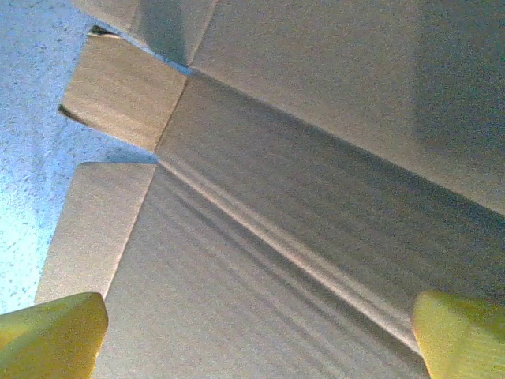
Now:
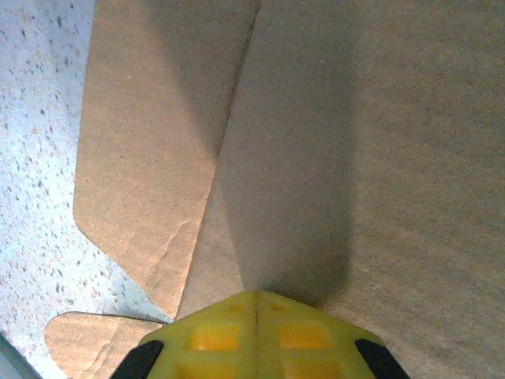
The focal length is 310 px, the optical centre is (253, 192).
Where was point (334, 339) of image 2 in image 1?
on the gripper
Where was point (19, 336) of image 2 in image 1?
out of view
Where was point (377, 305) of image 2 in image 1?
out of view
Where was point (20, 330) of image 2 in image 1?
out of view
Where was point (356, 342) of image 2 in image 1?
on the gripper
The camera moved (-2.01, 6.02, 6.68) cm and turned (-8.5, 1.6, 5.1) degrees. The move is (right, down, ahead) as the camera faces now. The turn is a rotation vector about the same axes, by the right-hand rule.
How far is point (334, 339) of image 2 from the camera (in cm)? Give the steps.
Match in image 1: it moves with the camera, so can't triangulate
Depth by eye ~ 6.4 cm
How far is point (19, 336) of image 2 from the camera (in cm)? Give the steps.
Match in image 1: out of view, so can't triangulate
Depth by eye ~ 18.8 cm
